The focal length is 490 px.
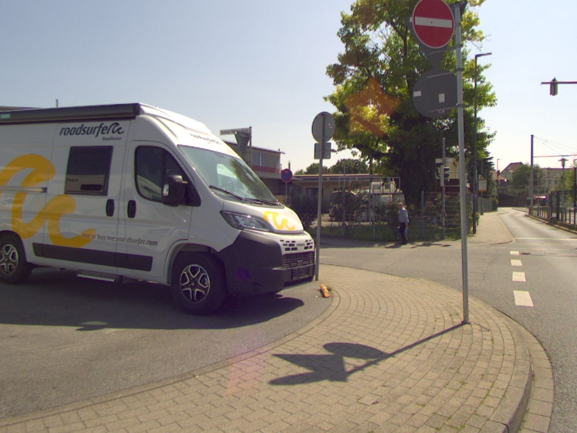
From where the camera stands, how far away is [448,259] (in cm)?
1429

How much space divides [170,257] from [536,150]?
6773 centimetres

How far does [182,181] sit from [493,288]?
6.33 m

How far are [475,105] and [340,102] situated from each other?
757 centimetres

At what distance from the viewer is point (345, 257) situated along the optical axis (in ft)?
48.6

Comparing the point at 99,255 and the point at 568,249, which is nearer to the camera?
the point at 99,255

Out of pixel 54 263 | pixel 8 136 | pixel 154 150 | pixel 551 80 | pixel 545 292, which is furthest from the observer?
pixel 551 80

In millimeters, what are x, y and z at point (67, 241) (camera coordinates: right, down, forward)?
(-3071, 335, 6798)

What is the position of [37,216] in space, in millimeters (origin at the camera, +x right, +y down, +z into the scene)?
(-3653, -4, 7085)

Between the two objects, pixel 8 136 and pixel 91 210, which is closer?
pixel 91 210

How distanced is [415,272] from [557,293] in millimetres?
3282

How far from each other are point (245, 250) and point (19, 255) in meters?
3.78

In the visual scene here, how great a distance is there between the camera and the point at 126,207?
636 cm

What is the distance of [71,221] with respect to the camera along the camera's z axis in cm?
679

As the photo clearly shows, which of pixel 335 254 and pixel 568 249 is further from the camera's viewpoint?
pixel 568 249

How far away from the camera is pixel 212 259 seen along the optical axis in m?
5.83

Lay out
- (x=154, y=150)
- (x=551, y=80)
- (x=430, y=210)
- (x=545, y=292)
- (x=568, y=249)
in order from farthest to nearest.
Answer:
(x=430, y=210) > (x=551, y=80) > (x=568, y=249) > (x=545, y=292) > (x=154, y=150)

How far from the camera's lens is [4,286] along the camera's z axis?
7037 millimetres

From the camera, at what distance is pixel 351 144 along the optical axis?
32.4 metres

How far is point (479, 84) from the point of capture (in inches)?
1124

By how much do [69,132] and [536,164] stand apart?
67.5m

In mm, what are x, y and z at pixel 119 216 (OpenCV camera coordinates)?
(-2222, 3, 6415)

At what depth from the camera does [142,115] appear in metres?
6.48
